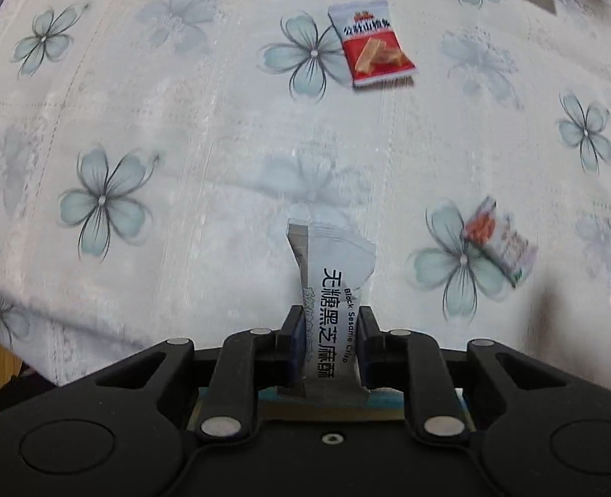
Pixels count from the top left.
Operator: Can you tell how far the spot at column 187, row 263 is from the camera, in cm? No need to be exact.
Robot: Roughly 23 cm from the viewpoint.
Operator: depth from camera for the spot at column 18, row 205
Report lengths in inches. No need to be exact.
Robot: Estimated at 9 in.
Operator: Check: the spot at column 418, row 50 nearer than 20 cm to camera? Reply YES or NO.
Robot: NO
